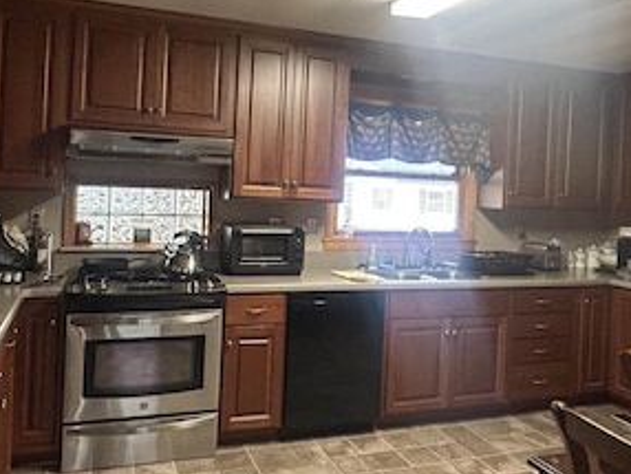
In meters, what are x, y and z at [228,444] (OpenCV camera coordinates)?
(-0.47, 1.08, 3.32)

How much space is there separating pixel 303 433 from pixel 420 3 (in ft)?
7.58

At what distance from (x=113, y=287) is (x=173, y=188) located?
2.72ft

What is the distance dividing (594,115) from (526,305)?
4.94 ft

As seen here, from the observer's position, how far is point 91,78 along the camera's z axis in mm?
3118

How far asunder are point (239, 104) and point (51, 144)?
101 centimetres

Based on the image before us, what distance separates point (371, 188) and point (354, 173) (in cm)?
17

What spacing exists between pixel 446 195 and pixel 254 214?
143cm

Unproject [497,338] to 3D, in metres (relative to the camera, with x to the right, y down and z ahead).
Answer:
(1.10, 0.60, 3.86)

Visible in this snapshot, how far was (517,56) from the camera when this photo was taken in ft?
13.0

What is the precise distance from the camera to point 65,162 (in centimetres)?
323

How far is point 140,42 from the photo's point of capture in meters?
3.18

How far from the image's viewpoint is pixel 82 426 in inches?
116

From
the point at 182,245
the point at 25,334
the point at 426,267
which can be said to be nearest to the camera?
the point at 25,334

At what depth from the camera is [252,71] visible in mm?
3420

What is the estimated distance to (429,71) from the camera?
13.1ft

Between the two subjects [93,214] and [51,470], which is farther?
[93,214]

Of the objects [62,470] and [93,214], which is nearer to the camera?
[62,470]

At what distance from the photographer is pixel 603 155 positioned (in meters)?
4.42

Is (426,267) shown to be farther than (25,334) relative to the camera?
Yes

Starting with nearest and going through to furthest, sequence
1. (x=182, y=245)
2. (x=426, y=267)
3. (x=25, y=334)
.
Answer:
(x=25, y=334), (x=182, y=245), (x=426, y=267)

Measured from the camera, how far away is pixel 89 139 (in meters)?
3.03

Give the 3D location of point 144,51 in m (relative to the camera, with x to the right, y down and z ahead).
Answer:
(-0.92, -0.99, 3.19)
